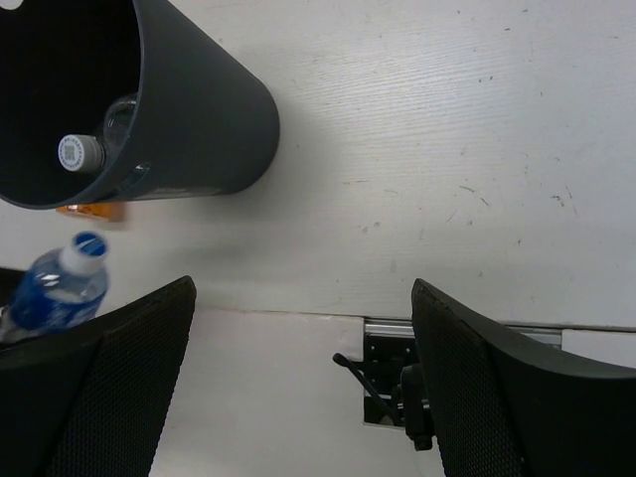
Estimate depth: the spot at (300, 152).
about 46.3 centimeters
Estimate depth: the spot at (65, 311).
about 33.0 centimeters
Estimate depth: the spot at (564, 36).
about 37.1 centimeters
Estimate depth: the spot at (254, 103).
about 39.1 centimeters
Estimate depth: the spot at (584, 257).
about 38.4 centimeters
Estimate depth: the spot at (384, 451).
about 46.5 centimeters
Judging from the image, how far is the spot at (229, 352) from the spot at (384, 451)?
about 23.0 centimeters
